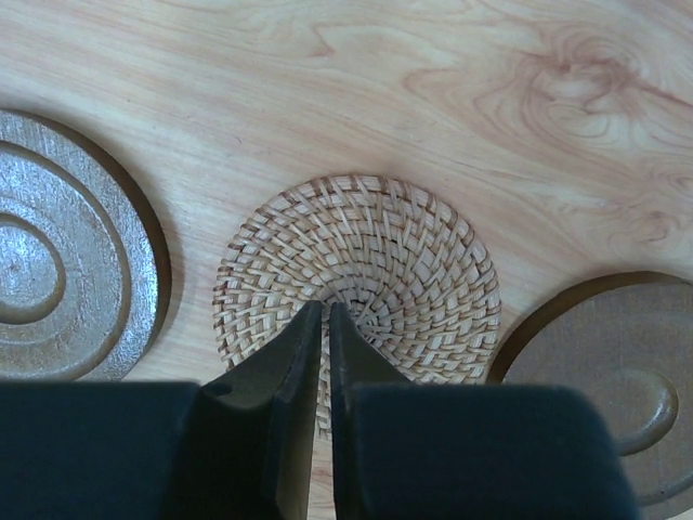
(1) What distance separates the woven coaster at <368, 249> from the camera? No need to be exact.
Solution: Approximately 0.15 m.
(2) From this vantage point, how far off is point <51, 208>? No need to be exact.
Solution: Approximately 0.14 m.
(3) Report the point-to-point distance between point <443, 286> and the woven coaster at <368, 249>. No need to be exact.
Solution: Approximately 0.03 m.
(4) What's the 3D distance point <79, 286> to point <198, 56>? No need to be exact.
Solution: Approximately 0.09 m.
